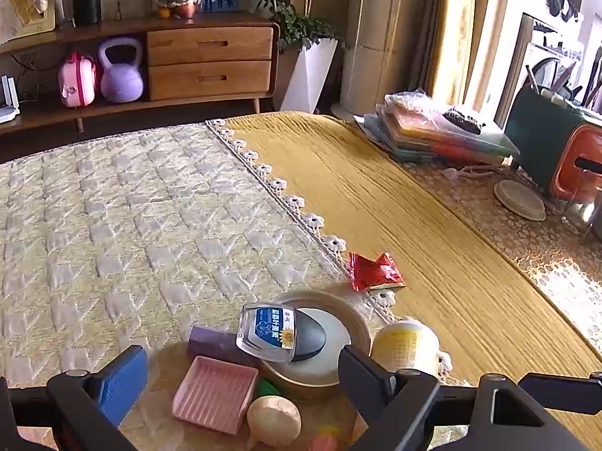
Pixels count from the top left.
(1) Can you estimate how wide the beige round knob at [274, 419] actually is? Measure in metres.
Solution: Just about 0.030 metres.
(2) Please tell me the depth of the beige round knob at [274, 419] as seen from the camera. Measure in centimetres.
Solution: Roughly 19.9 centimetres from the viewpoint.
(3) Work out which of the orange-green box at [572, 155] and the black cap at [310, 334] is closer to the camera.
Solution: Pretty sure it's the black cap.
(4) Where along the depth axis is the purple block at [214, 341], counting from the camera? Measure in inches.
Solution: Maybe 9.6 inches.
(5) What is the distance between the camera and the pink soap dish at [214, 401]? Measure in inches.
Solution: I'd say 8.8 inches.
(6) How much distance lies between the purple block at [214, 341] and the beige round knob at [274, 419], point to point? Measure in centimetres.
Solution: 6.7 centimetres
